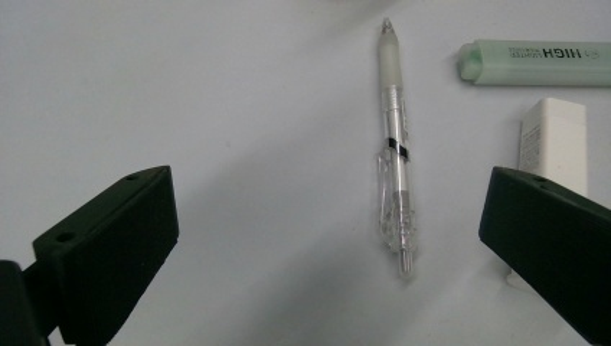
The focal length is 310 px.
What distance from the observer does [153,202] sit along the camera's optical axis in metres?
0.079

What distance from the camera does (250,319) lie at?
13.8cm

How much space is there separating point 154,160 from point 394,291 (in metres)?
0.139

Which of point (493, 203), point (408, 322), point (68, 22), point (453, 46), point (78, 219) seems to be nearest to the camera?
point (78, 219)

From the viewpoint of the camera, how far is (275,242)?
151mm

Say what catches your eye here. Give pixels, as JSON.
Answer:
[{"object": "clear pen", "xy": [395, 166]}]

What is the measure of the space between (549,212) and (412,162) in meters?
0.092

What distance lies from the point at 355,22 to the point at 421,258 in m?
0.150

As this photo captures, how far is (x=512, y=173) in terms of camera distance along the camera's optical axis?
84 mm

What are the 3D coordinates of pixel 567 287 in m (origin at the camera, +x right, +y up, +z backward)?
(0.059, -0.026, -0.070)

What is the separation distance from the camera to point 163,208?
0.083m

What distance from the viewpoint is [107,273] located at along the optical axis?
0.062m

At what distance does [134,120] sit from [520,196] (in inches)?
7.42

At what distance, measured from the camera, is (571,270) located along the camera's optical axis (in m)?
0.068

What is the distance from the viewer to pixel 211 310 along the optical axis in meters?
0.140

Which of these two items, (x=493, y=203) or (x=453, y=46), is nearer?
(x=493, y=203)

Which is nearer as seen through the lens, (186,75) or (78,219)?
(78,219)

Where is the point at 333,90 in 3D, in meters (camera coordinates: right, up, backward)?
(0.016, 0.048, -0.182)
